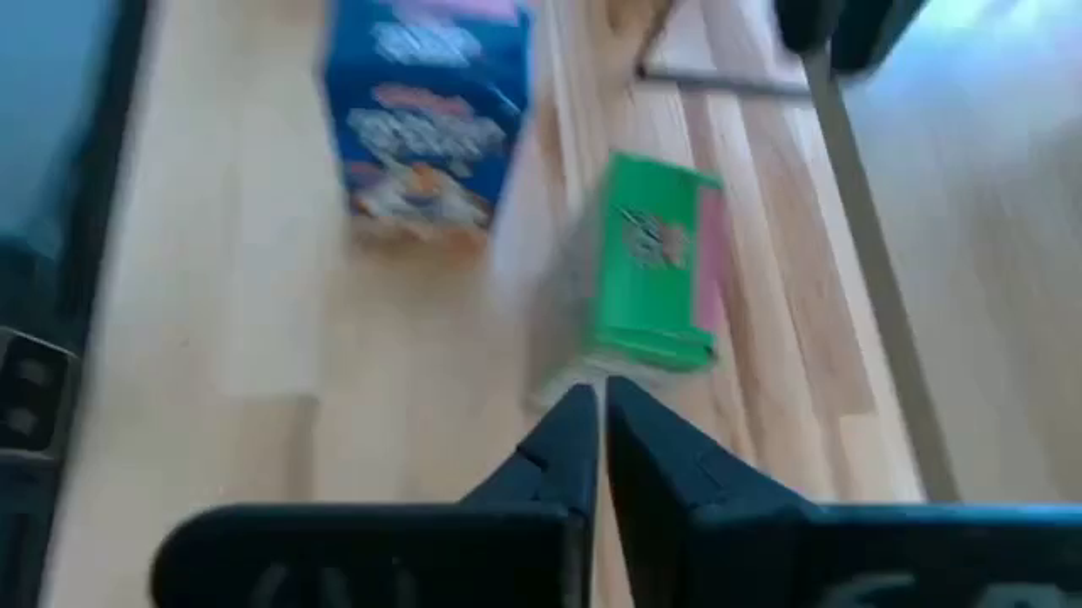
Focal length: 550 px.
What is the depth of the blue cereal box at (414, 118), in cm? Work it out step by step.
Real span ≈ 7.0 cm
Edge pixels: (332, 118), (523, 118)
Span in the image = 523 - 332 = 191 px
Distance from the camera = focal length * real span / span in the image = 550 * 7.0 / 191 = 20.2 cm
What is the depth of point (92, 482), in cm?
22.5
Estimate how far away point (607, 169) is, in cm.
19.1
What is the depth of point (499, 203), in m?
0.255
